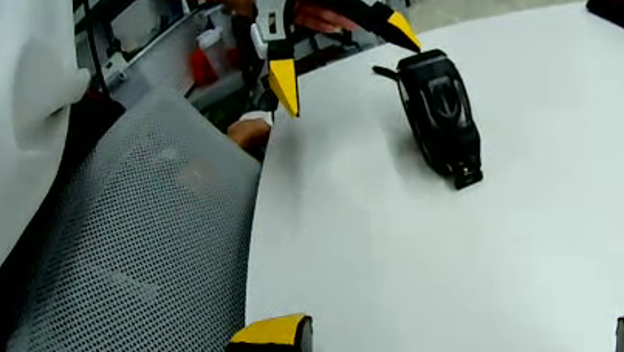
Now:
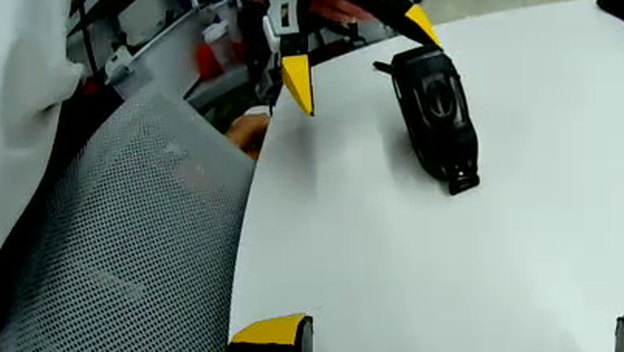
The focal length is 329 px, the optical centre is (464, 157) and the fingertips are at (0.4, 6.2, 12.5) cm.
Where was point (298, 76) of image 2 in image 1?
[285, 81]
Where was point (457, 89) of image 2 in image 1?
[461, 91]
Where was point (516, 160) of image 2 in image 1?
[515, 158]
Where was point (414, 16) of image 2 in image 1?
[397, 23]
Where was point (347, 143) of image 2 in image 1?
[352, 143]
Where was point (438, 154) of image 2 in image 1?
[444, 152]
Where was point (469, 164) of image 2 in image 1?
[473, 161]
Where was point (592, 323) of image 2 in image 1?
[588, 323]
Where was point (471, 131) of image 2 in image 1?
[474, 130]
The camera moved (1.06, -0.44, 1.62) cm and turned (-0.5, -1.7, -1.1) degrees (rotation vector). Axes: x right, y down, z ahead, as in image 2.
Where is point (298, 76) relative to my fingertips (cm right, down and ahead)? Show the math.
In image 1: (285, 81)
Lens distortion: too large to triangulate
Depth ~ 22.3 cm
Right of the camera ~ -12.7 cm
Down from the camera ~ -6.2 cm
Offset = (right, down, depth) - fingertips = (-12.7, -6.2, 22.3) - (0.4, 6.2, 12.5) = (-13.1, -12.4, 9.8) cm
Between the fingers? no
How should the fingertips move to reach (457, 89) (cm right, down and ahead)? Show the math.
In image 1: (461, 91)
Lens distortion: small
Corrected for the turn = (461, 91) rotated by (0.5, 1.7, 1.1) degrees = (472, 88)
Shift in x = 472 - 457 = 15 px
Pixels from centre = 472 - 464 = 8 px
Depth = (focal length * move right - pixels from centre * move ahead) / shift = (329 * 1.06 - 8 * 1.62) / 15 = (348.74 - 12.96) / 15 = 335.78 / 15 = 22.4 cm
Right of the camera = (x - centre x) * depth / focal length = (457 - 464) * 22.4 / 329 = -0.5 cm
Down from the camera = (y - centre y) * depth / focal length = (89 - 157) * 22.4 / 329 = -4.6 cm
Offset = (right, down, depth) - fingertips = (-0.5, -4.6, 22.4) - (0.4, 6.2, 12.5) = (-0.9, -10.8, 9.9) cm
Between the fingers? no
